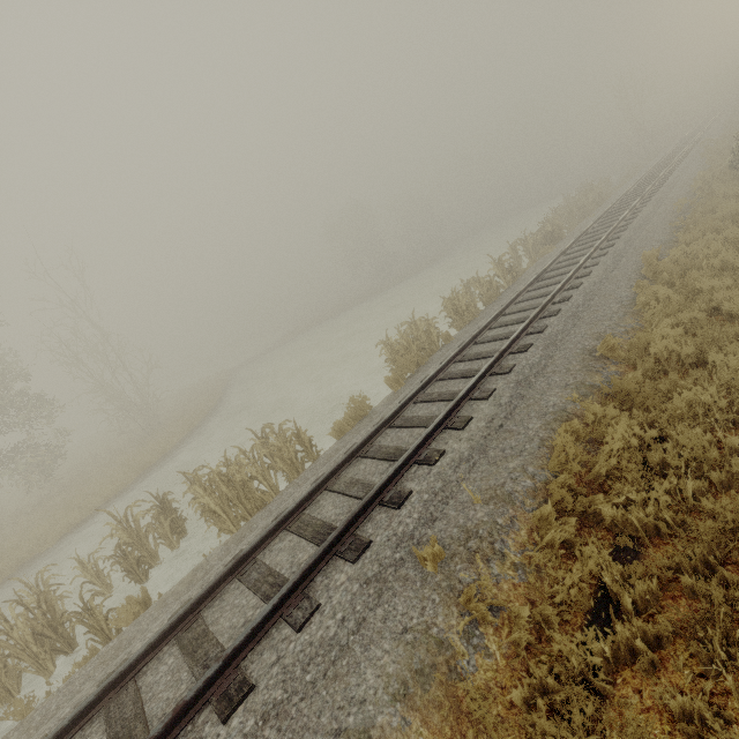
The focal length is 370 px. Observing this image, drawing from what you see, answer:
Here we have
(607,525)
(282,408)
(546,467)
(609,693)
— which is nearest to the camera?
(609,693)

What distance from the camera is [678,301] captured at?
7746 mm

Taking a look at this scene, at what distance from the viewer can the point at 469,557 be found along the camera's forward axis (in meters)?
4.36

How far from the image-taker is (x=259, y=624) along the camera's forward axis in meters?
4.45

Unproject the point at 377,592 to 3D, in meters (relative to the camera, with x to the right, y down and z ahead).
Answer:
(0.09, 2.69, 4.45)

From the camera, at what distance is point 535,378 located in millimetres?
7430

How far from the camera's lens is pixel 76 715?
14.7ft

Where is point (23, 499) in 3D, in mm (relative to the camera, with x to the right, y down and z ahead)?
(-22901, 8602, 24469)

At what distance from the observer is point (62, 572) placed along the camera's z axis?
11.9 metres

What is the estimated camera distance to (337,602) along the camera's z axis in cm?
446

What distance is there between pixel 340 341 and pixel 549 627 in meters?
26.0

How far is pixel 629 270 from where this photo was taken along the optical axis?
1055cm

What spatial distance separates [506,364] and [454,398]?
156cm

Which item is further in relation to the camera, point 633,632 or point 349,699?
point 349,699

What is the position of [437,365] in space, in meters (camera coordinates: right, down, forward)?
(1.90, -0.11, 10.41)

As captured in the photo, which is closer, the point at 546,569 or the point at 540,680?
the point at 540,680

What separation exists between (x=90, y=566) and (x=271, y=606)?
22.5 feet

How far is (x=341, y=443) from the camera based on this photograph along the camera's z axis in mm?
9000

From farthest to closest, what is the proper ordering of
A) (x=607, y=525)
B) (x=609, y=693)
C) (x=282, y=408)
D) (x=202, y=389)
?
1. (x=202, y=389)
2. (x=282, y=408)
3. (x=607, y=525)
4. (x=609, y=693)

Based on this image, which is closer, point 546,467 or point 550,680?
point 550,680
